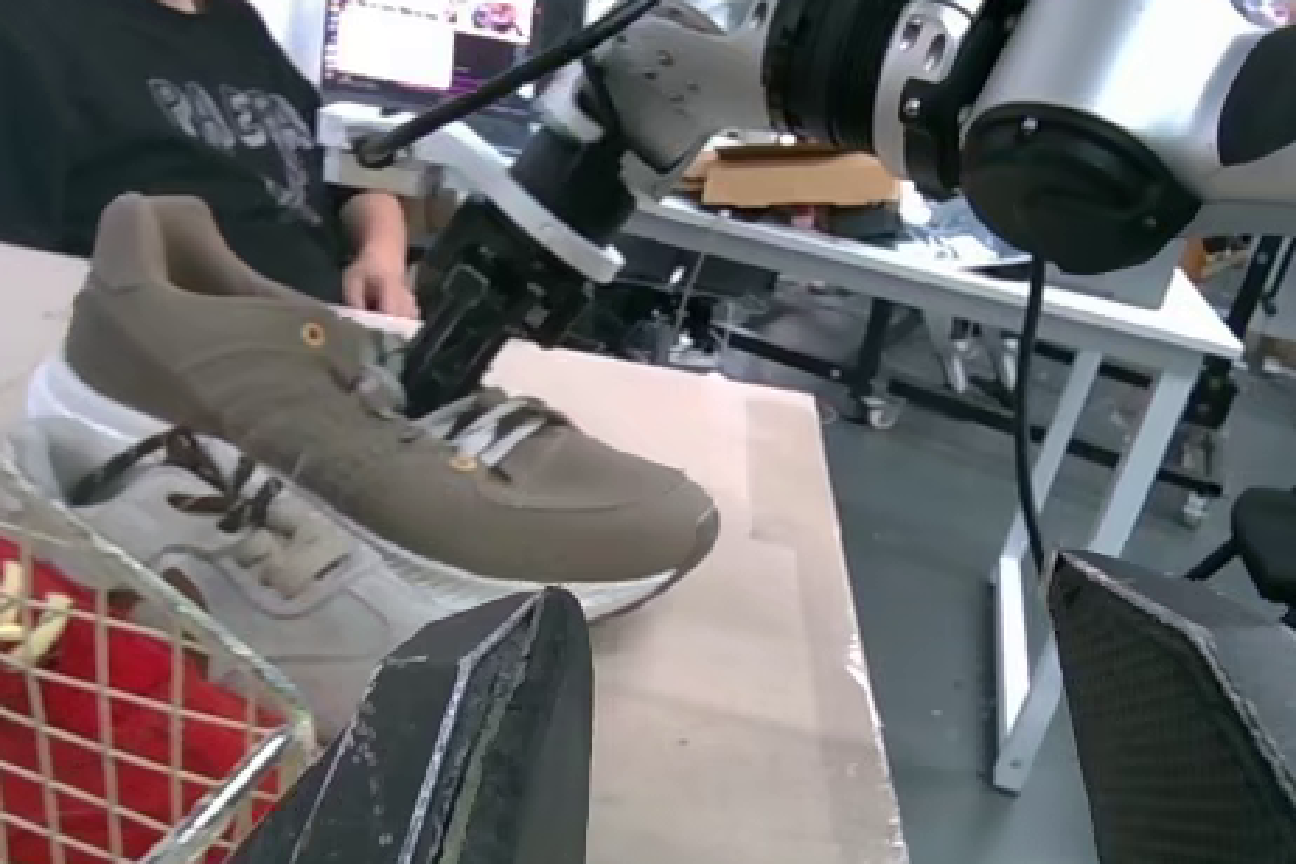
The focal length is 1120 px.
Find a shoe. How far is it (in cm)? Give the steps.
Position in the image: (486, 497)
Endpoints: (79, 292), (680, 576)
Apparent size = √((680 - 79)² + (576 - 292)²) = 665 px
Physical size ≈ 21.3 cm
Depth = focal length · physical size / apparent size = 1120 · 21.3 / 665 = 35.9 cm
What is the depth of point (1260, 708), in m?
0.068
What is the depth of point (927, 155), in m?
0.325
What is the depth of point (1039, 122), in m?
0.291
